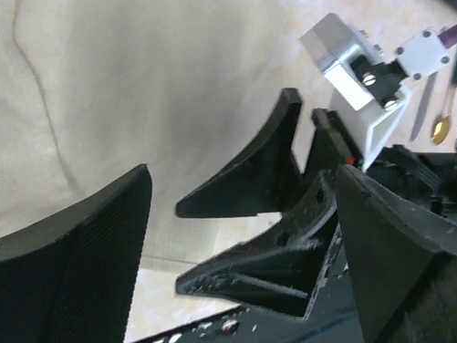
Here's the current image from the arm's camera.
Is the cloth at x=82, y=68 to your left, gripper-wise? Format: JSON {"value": true}
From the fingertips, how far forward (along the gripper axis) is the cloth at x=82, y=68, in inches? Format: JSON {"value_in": 5.1}
